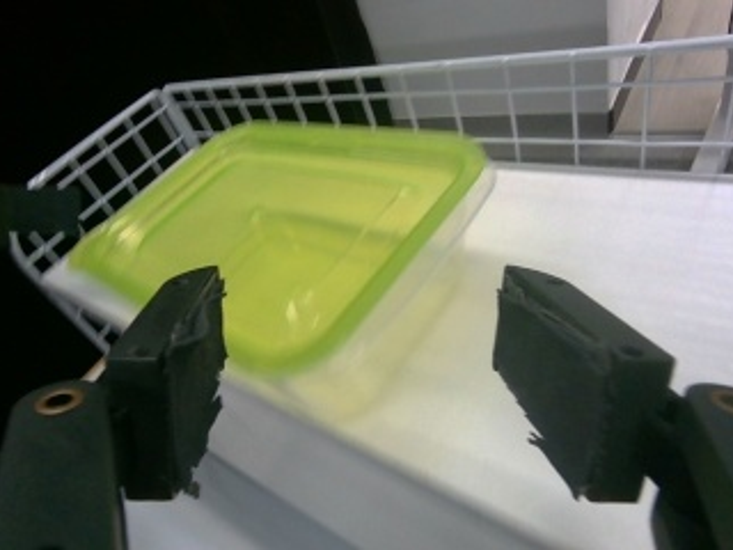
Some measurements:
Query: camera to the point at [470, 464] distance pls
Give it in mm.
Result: approximately 333 mm
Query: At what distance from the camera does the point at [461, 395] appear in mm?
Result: approximately 366 mm
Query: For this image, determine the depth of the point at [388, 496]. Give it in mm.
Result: approximately 344 mm
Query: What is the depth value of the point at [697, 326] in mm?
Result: approximately 339 mm
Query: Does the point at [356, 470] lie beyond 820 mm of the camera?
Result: no
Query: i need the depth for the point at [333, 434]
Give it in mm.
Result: approximately 383 mm
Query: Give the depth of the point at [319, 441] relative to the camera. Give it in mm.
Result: approximately 390 mm
